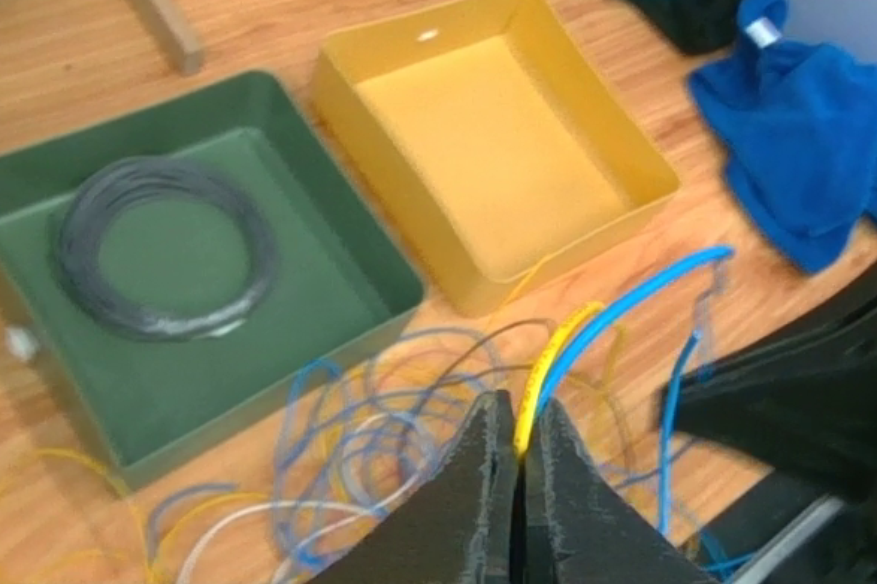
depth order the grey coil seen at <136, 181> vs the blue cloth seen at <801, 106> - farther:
the blue cloth
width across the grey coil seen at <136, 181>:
12cm
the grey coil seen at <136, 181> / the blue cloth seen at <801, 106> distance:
51cm
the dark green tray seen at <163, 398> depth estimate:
54cm
